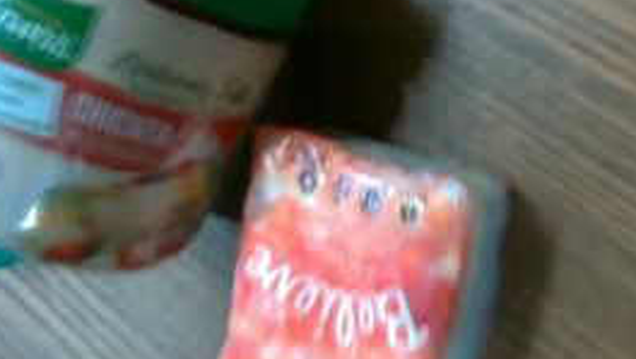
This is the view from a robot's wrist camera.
1. How far away does the point at column 569, row 160 sit from the point where this was shot? Tell me briefly.
That's 0.164 metres.
2. Please tell me the depth of the point at column 258, row 83 as seen from the camera. Tell me briefly.
Depth: 0.168 metres.
3. Verify: the point at column 155, row 121 has smaller depth from the camera than the point at column 18, row 263.
Yes
4. What is the distance between the camera and the point at column 15, row 32? Tell me briefly.
About 0.148 metres from the camera.
5. what is distance of the point at column 215, row 268 to the camera
Tell me briefly.
Maybe 0.213 metres.
6. From the camera, how far is the point at column 44, row 184? Tell me briefly.
Its depth is about 0.155 metres.
